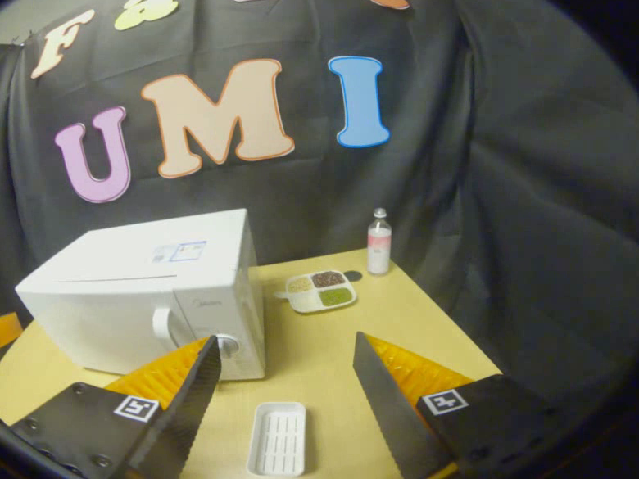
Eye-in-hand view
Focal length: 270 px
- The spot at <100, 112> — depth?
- 445 mm
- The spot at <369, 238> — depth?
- 663 mm
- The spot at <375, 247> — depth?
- 654 mm
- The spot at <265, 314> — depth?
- 566 mm
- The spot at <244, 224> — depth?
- 456 mm
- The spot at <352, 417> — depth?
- 313 mm
